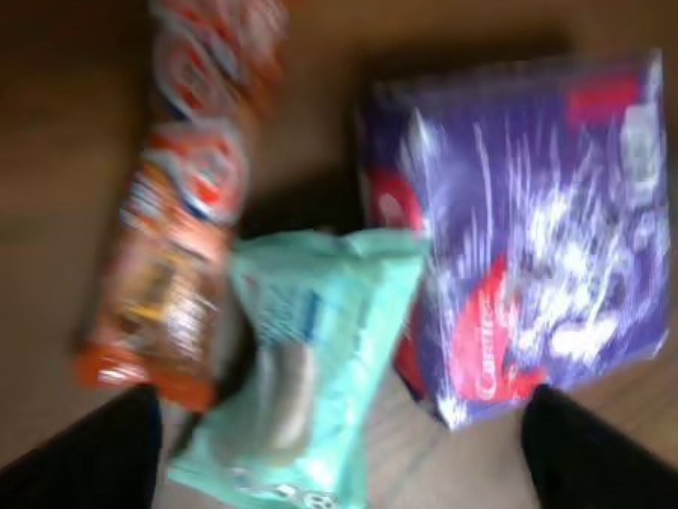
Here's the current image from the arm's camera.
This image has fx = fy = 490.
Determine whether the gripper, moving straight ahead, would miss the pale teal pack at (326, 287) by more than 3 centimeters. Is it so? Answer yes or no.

no

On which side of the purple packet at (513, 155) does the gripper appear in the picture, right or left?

left

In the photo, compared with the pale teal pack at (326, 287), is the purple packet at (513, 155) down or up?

up

